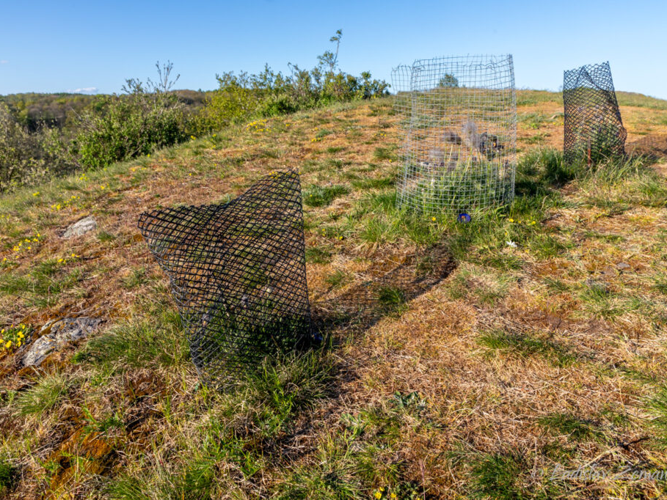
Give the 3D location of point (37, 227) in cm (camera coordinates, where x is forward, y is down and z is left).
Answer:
(493, -31, 403)

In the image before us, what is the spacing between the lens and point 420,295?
2852mm

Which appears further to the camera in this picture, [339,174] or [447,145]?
[339,174]

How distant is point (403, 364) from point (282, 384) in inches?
29.4

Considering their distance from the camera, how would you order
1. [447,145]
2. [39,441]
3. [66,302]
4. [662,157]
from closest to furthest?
[39,441] < [66,302] < [447,145] < [662,157]

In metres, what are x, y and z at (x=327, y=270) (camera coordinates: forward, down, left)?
(3.29, 0.18, 0.05)

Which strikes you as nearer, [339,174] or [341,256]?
[341,256]

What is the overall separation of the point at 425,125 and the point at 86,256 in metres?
4.00

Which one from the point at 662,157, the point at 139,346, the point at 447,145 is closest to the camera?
the point at 139,346

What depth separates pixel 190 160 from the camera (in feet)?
22.8

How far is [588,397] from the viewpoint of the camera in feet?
6.18

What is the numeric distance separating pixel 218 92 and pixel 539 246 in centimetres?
2396

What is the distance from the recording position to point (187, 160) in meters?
6.95

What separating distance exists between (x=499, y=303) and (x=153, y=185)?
5.60 metres

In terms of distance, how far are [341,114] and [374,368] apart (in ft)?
29.0

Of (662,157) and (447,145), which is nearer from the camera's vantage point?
(447,145)

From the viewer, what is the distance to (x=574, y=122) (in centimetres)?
483

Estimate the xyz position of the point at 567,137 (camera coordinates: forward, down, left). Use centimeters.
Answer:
(500, -155, -322)

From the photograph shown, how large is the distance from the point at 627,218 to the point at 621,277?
128 centimetres

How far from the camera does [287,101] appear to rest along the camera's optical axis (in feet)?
36.9

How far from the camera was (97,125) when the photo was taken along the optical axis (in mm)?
8651

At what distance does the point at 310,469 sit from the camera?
167cm

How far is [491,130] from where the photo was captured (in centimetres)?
521
